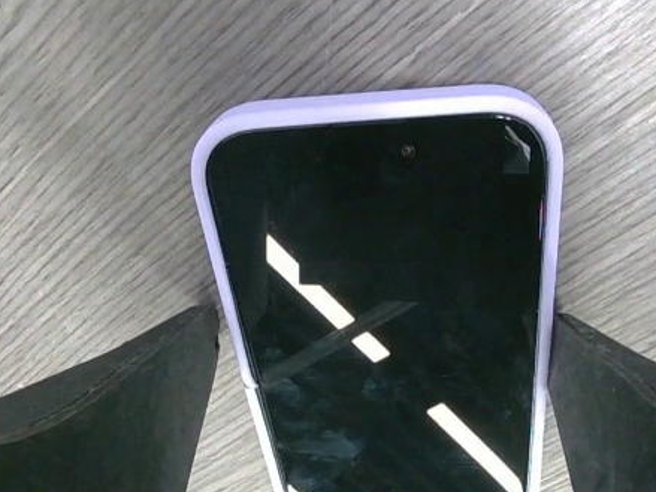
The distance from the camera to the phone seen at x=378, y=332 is 14cm.
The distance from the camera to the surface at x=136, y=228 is 14cm.
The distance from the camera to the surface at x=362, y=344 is 14cm.
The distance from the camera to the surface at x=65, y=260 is 15cm.
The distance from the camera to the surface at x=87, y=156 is 13cm.
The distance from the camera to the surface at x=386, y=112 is 11cm.
